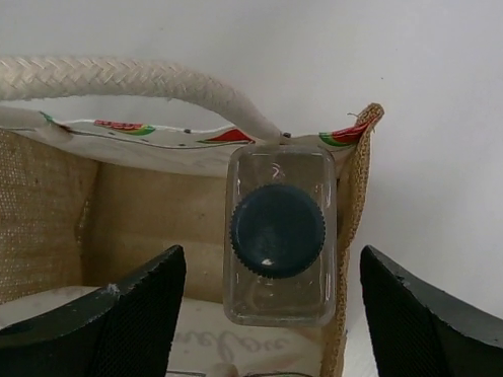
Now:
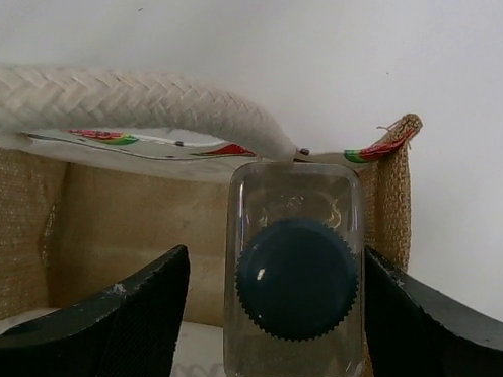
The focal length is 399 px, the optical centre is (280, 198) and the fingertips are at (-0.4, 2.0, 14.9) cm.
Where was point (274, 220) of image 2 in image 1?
[260, 185]
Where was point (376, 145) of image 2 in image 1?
[346, 128]
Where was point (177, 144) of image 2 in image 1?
[186, 131]
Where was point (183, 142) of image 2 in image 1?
[190, 129]
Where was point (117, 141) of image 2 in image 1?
[138, 131]
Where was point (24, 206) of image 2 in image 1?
[64, 196]
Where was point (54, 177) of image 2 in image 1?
[88, 175]
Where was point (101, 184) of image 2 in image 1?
[128, 182]
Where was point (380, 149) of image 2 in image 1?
[349, 131]
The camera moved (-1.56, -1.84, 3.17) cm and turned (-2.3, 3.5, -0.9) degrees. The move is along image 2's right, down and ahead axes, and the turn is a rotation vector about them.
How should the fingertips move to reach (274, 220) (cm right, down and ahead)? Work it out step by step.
Match in image 1: (260, 185)
Lens distortion: small
With the camera's turn undone = (260, 185) rotated by (2.3, -3.5, 0.9) degrees = (236, 168)
Shift in y = 168 − 220 = -52 px
Pixels from centre = 168 − 198 = -30 px
Depth = (focal length × move down − pixels from centre × move ahead) / shift = (399 × (-1.84) − (-30) × 3.17) / (-52) = (-734.16 − (-95.1)) / (-52) = -639.06 / (-52) = 12.3 cm
Right of the camera = (x − centre x) × depth / focal length = (274 − 280) × 12.3 / 399 = -0.2 cm
Down from the camera = (y − centre y) × depth / focal length = (220 − 198) × 12.3 / 399 = 0.7 cm
Offset = (right, down, depth) − fingertips = (-0.2, 0.7, 12.3) − (-0.4, 2.0, 14.9) = (0.2, -1.3, -2.6) cm
Would closing now pinch that exact spot? no
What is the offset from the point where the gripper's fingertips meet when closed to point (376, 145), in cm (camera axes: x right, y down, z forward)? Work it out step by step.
Match in image 1: (346, 128)
Lens distortion: small
With the camera's turn undone = (346, 128) rotated by (2.3, -3.5, 0.9) degrees = (323, 113)
Shift in x = 323 − 376 = -53 px
Pixels from centre = 323 − 280 = 43 px
Depth = (focal length × move right − pixels from centre × move ahead) / shift = (399 × (-1.56) − 43 × 3.17) / (-53) = (-622.44 − 136.31) / (-53) = -758.75 / (-53) = 14.3 cm
Right of the camera = (x − centre x) × depth / focal length = (376 − 280) × 14.3 / 399 = 3.4 cm
Down from the camera = (y − centre y) × depth / focal length = (145 − 198) × 14.3 / 399 = -1.9 cm
Offset = (right, down, depth) − fingertips = (3.4, -1.9, 14.3) − (-0.4, 2.0, 14.9) = (3.8, -3.9, -0.6) cm
Would closing now pinch that exact spot? no
